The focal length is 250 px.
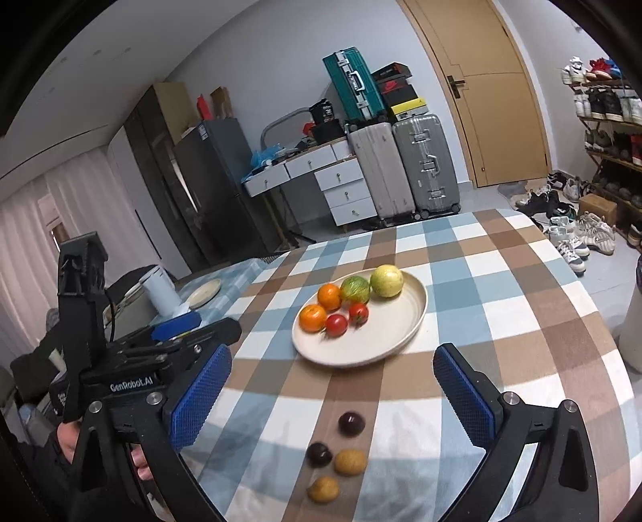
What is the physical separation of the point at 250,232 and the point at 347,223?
0.896 meters

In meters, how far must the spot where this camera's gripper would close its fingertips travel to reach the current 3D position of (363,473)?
0.146

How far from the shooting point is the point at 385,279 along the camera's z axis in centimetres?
34.6

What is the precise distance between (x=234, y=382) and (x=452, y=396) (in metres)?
0.339

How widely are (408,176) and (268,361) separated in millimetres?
1647

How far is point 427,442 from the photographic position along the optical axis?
0.566ft

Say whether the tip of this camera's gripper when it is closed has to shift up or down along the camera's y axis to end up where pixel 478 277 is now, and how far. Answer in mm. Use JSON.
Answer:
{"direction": "up", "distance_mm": 37}

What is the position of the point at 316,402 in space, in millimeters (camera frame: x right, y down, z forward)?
(-19, 144, 260)

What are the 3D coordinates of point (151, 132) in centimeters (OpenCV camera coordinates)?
(-199.0, -160.2, 179.3)

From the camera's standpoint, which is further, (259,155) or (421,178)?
(259,155)

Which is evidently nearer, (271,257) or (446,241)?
(446,241)

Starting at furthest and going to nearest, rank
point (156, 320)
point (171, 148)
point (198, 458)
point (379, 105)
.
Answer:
point (171, 148) → point (379, 105) → point (156, 320) → point (198, 458)

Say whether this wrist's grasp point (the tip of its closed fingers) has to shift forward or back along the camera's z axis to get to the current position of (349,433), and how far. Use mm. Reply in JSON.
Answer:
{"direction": "forward", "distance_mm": 74}

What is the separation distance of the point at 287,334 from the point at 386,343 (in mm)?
174

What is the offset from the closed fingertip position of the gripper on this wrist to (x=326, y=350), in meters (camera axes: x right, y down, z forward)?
(-0.010, 0.062, 0.196)

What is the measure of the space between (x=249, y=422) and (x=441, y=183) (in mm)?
1752

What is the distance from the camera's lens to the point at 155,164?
2023mm

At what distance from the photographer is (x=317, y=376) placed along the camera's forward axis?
297mm

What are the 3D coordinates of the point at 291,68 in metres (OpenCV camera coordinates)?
(-0.382, -1.937, 1.638)

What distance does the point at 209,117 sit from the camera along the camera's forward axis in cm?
186.6

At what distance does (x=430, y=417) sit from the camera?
19.3cm

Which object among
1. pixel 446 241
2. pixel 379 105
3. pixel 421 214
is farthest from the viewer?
pixel 421 214

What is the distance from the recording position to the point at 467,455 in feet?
0.474

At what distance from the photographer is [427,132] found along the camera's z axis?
4.428 feet

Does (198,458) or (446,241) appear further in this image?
(446,241)

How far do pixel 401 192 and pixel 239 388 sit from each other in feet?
5.514

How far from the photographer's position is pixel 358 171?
1665 mm
